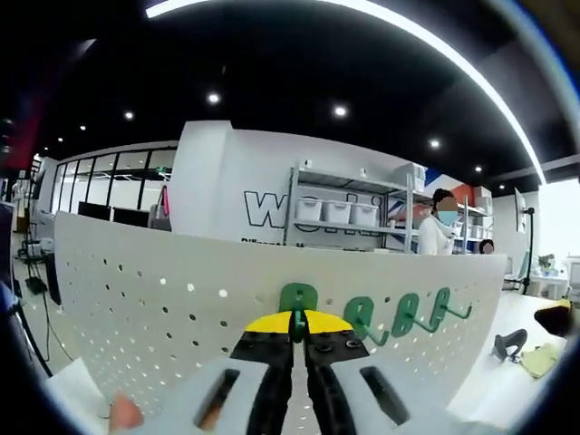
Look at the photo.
Input: How far into the scene is the spot at (274,203), counting from the camera? Give it in metres.
Output: 2.57 meters.
Input: Need the closer of the spot at (305,286) and the spot at (251,161) to the camera.
Output: The spot at (305,286).
Input: checking depth order, the spot at (191,261) or the spot at (259,175) nearer the camera?
Output: The spot at (191,261).
Input: Which one is less deep in the scene, the spot at (199,352) or the spot at (416,121)?
Output: The spot at (199,352).
Input: Give an estimate of the distance between the spot at (259,175) and the spot at (305,286). Give it in metres.
Output: 2.58 meters.
Input: dist the spot at (199,352) to the spot at (416,121)? Give it in metres.
Output: 3.23 meters.
Input: Can you estimate how far the spot at (251,161) is from the spot at (274,203)? Give it in metres.
Output: 0.68 meters.
